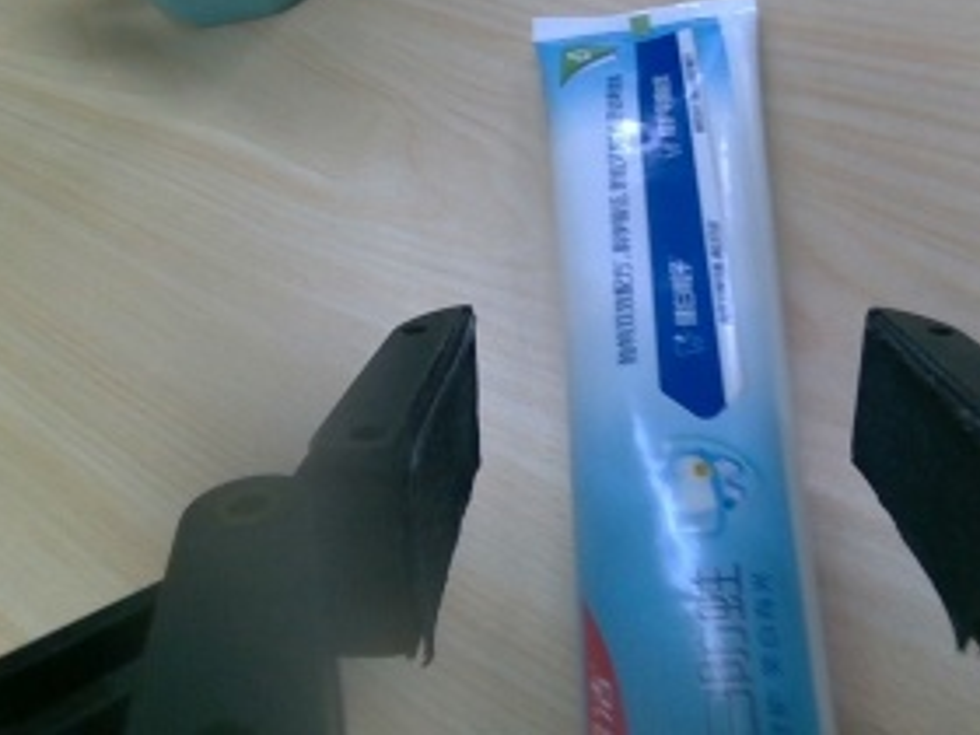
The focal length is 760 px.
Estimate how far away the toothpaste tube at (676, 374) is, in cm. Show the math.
Real span ≈ 3.9 cm
Opposite edges: (569, 386), (785, 362)
Apparent span = sqrt((785 - 569)^2 + (386 - 362)^2) = 217 px
Distance from the camera = focal length * real span / apparent span = 760 * 3.9 / 217 = 13.7 cm
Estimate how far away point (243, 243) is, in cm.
19.6
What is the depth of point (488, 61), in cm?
20.9
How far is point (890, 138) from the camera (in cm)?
17.8
